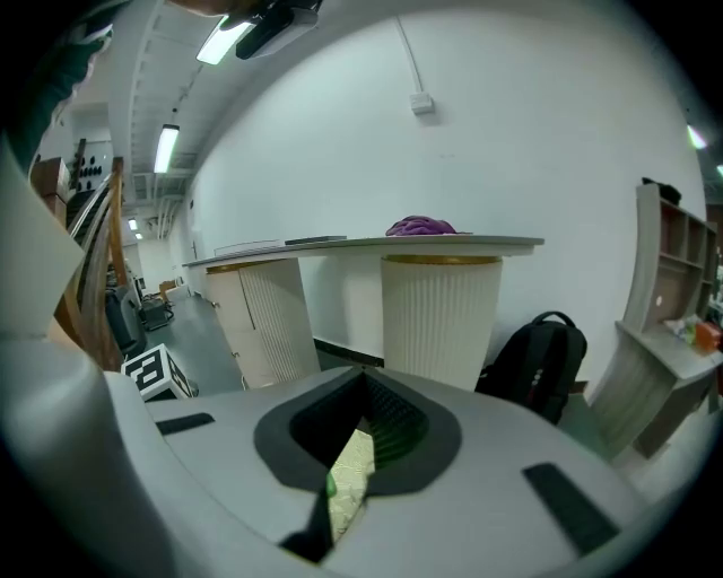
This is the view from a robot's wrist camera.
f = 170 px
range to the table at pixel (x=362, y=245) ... 9.8 in
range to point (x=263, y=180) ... 39.7 in
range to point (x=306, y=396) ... 2.8 in
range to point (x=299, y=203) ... 35.7 in
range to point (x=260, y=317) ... 21.8 in
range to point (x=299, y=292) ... 28.2 in
